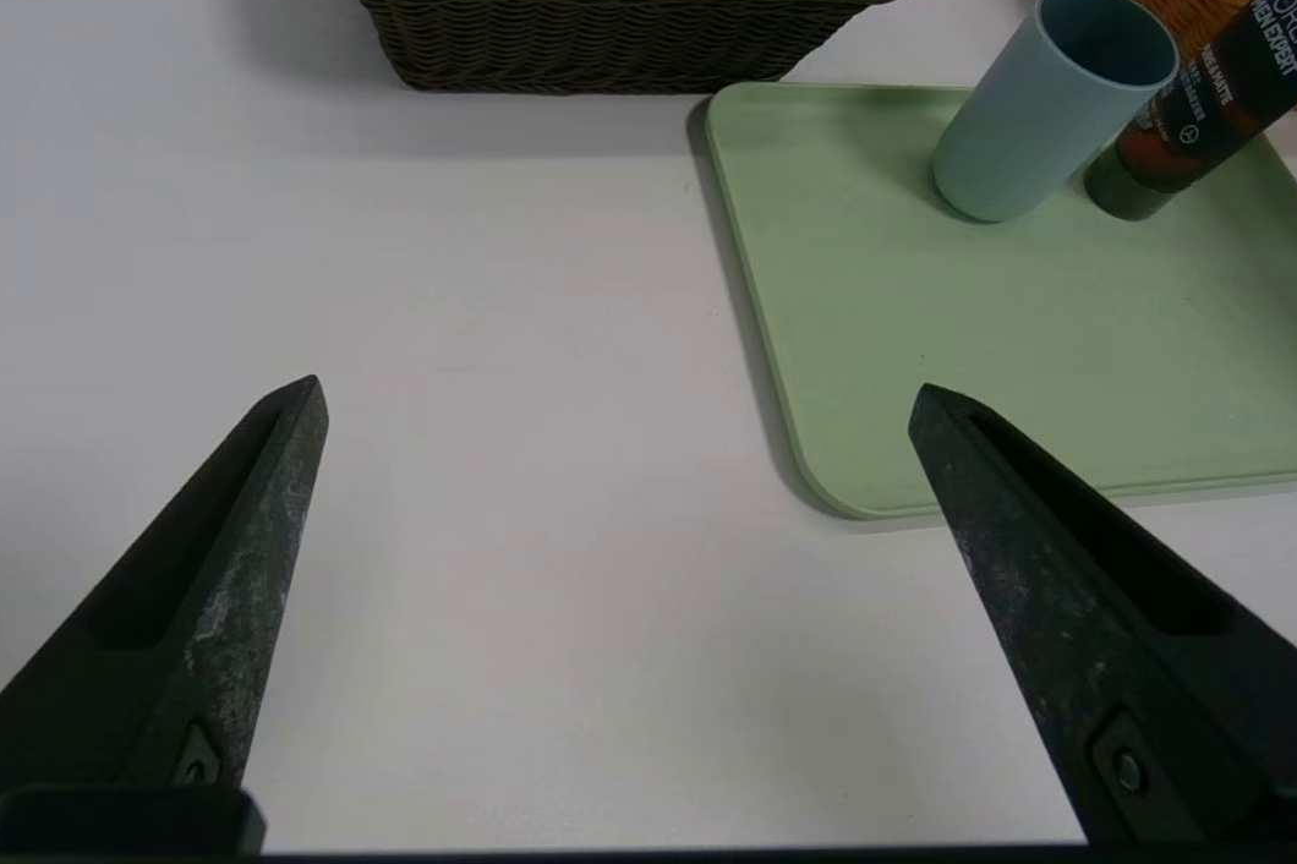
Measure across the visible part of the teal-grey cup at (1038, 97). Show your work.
Real span: about 6.9 cm
Edges: (998, 55), (1095, 155)
Span in the image = sqrt((1095 - 998)^2 + (155 - 55)^2) = 139 px
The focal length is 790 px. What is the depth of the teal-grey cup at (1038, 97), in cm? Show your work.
Distance from the camera = focal length * real span / span in the image = 790 * 6.9 / 139 = 39.2 cm
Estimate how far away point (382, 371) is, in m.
0.360
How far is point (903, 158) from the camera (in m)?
0.465
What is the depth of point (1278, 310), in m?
0.453
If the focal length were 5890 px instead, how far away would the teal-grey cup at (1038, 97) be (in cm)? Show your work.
Distance from the camera = focal length * real span / span in the image = 5890 * 6.9 / 139 = 292.4 cm
